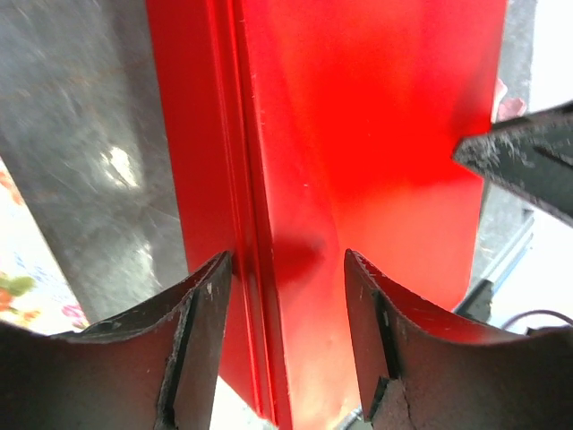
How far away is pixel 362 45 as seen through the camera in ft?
0.47

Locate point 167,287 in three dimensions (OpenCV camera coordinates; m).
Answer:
(-0.065, 0.037, 0.184)

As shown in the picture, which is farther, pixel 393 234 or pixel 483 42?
pixel 483 42

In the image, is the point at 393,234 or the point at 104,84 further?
the point at 393,234

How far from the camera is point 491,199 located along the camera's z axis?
0.47 metres

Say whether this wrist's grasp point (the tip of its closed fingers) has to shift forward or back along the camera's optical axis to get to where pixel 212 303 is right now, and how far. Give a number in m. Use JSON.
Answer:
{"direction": "back", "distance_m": 0.043}

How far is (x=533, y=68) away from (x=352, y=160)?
495 millimetres

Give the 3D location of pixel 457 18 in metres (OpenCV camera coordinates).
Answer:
(0.091, -0.109, 0.191)

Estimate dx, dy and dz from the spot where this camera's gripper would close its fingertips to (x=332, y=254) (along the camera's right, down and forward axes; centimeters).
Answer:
(1.9, -0.2, 0.4)

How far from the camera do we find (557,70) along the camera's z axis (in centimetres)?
48.9

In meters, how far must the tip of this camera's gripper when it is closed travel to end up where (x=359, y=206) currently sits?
0.04

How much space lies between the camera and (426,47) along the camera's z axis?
17.7cm

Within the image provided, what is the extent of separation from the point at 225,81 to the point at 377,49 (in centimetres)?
7.3

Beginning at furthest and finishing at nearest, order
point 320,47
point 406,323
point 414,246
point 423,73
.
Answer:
point 414,246
point 423,73
point 320,47
point 406,323

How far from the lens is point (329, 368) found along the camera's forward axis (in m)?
0.17

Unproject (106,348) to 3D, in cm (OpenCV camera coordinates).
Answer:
(-2.5, 1.8, 4.7)

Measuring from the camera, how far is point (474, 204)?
0.26 metres

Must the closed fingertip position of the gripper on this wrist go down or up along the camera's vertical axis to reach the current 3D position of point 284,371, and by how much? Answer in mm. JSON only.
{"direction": "down", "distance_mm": 47}

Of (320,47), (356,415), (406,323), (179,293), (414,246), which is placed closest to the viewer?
(406,323)

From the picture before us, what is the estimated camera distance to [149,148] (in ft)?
0.54

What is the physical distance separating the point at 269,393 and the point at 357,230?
8.4cm

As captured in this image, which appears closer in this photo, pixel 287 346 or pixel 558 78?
pixel 287 346

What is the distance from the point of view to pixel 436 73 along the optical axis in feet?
0.61

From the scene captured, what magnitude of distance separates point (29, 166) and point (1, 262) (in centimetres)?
3.8

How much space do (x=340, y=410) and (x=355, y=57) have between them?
17.1 cm

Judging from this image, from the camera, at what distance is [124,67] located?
152 mm

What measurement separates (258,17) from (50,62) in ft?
0.28
